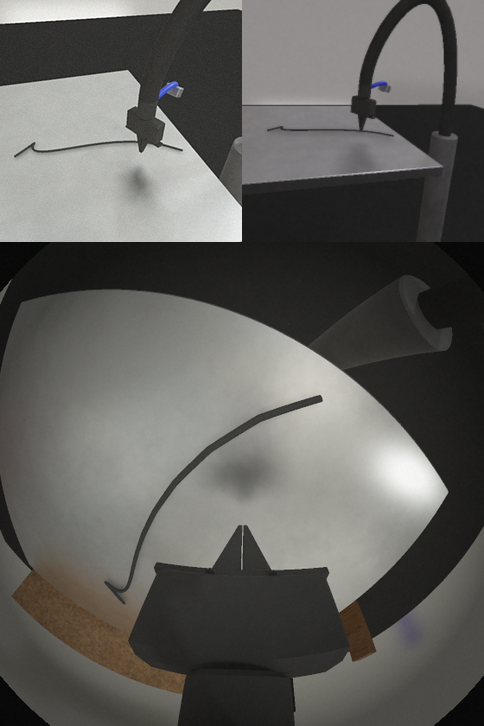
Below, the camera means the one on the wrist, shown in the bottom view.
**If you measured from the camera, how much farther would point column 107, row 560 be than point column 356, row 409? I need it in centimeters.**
8.6 cm.

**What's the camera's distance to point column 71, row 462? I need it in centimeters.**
16.0 cm.

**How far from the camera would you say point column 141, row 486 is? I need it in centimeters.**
17.0 cm.

